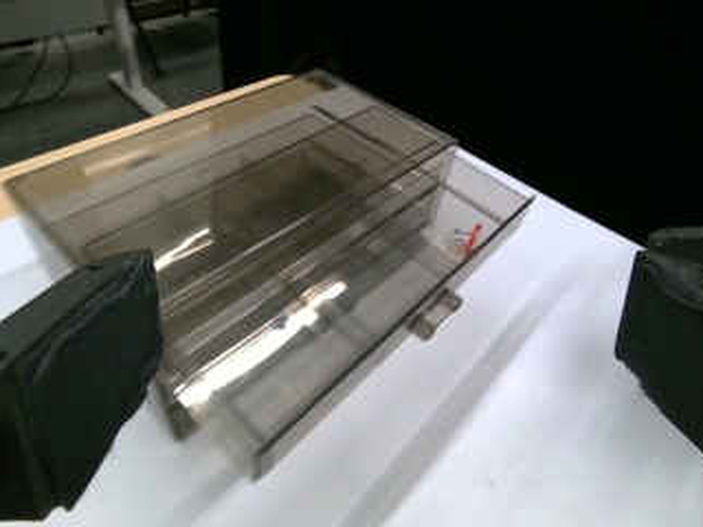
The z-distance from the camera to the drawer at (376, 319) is 329 mm.
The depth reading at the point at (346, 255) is 295 mm.
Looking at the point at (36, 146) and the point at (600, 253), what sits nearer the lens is the point at (600, 253).
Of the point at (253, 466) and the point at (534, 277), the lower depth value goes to the point at (253, 466).
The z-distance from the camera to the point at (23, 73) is 1686 mm.
